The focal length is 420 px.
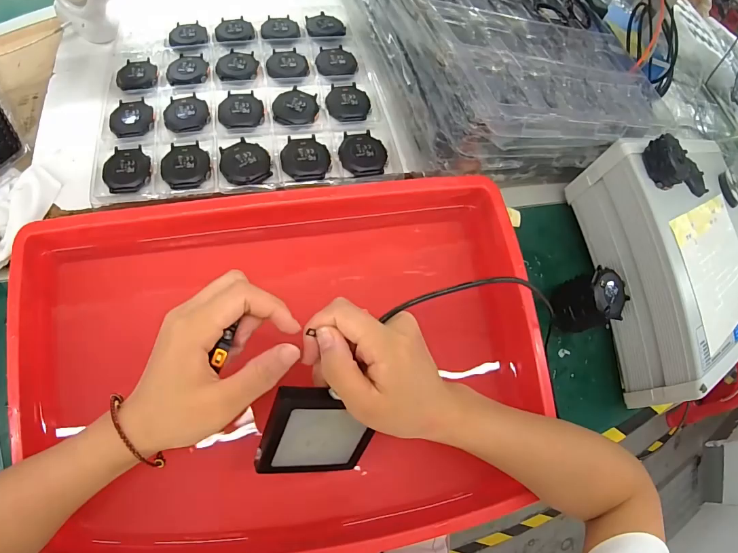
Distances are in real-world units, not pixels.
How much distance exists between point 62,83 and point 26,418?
1.274 ft

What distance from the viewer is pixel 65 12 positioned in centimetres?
36.4

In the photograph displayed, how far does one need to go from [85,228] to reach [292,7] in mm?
396

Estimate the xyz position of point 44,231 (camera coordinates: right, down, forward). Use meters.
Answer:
(-0.267, -0.036, 0.270)

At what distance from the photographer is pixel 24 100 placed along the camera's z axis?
35.9cm

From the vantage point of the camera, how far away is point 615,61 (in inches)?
16.99

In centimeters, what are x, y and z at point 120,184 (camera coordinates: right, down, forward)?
(-22.3, -8.5, 32.6)

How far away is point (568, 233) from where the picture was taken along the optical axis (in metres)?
0.477

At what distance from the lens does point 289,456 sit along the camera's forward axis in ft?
0.897

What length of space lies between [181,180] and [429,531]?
0.368 meters

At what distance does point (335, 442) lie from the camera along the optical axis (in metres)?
0.286

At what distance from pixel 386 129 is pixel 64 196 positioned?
33.7 cm

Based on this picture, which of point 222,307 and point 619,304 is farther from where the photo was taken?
point 619,304

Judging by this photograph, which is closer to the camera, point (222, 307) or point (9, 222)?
point (222, 307)

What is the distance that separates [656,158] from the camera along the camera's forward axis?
1.133 ft

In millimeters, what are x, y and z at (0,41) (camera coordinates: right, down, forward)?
(-526, -360, 363)

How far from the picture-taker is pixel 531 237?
46.8 centimetres

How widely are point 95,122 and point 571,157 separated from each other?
52.3 cm

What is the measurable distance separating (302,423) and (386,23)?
1.374ft

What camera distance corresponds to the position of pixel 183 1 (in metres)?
0.430
